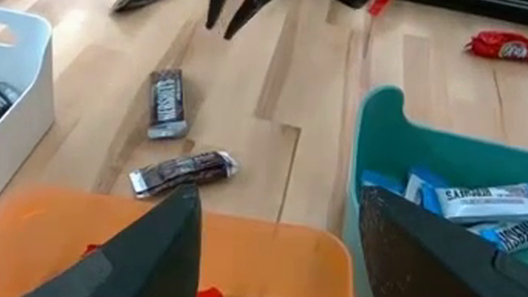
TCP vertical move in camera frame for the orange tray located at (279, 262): Down
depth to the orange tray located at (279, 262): 28 centimeters
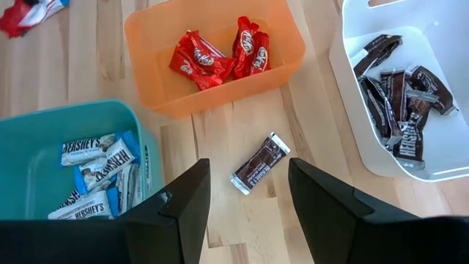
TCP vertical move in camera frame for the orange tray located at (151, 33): Up
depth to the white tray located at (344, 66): 26 centimeters
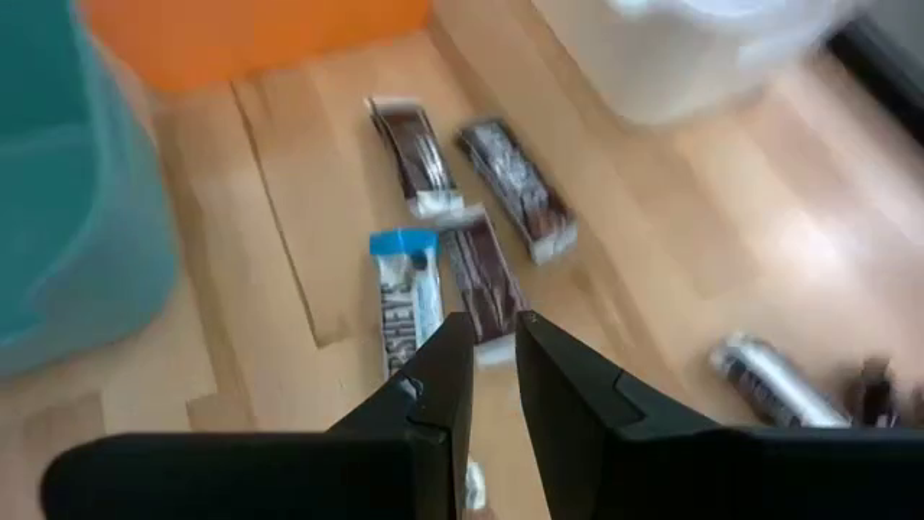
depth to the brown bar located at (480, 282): 21 centimeters
